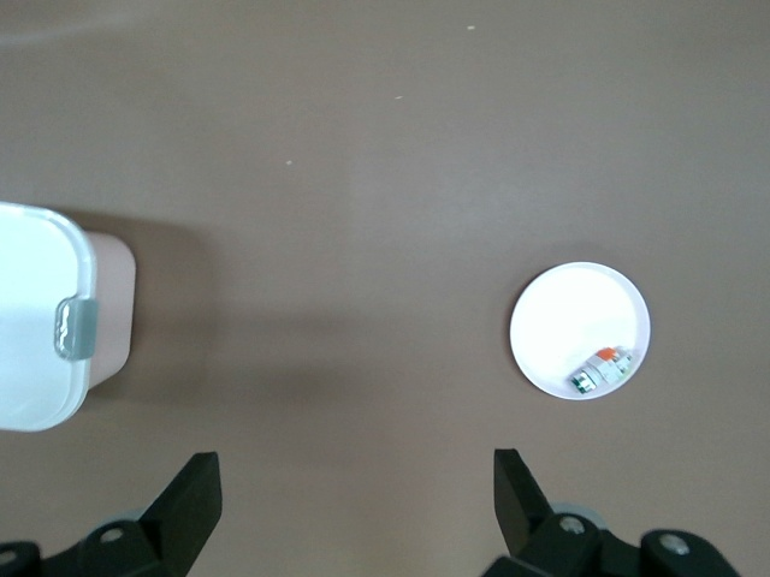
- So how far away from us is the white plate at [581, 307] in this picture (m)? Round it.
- ~0.62 m
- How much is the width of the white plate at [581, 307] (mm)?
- ~186 mm
